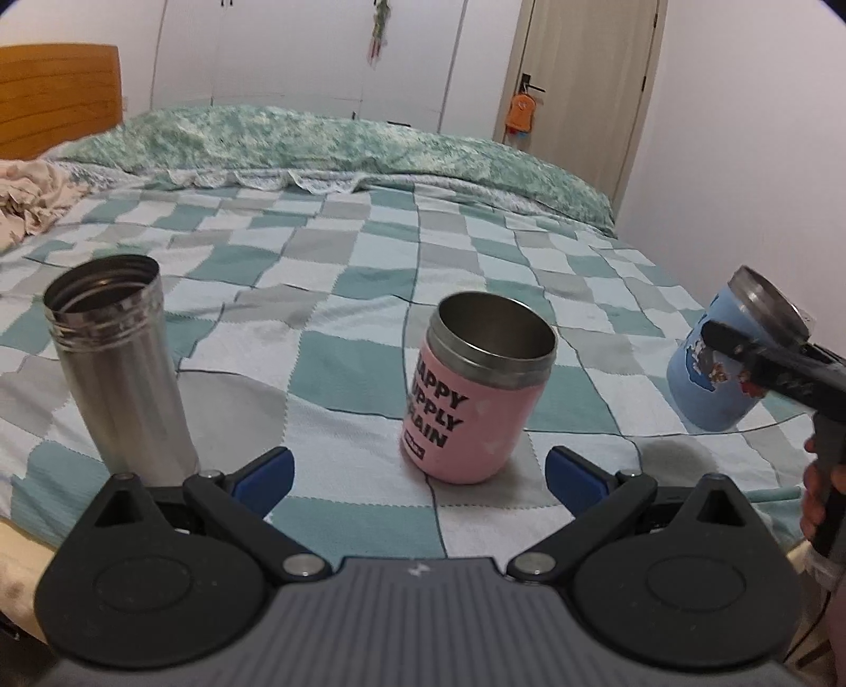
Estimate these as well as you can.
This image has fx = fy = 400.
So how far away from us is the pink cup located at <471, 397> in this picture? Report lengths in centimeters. 21.7 centimeters.
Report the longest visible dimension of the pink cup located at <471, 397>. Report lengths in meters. 0.132 meters.
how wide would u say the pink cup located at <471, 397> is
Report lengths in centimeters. 7.7 centimeters.
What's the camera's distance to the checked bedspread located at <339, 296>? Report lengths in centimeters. 45.8 centimeters.
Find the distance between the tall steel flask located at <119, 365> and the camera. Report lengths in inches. 5.5 inches.
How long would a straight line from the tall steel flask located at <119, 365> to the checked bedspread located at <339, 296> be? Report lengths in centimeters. 32.8 centimeters.
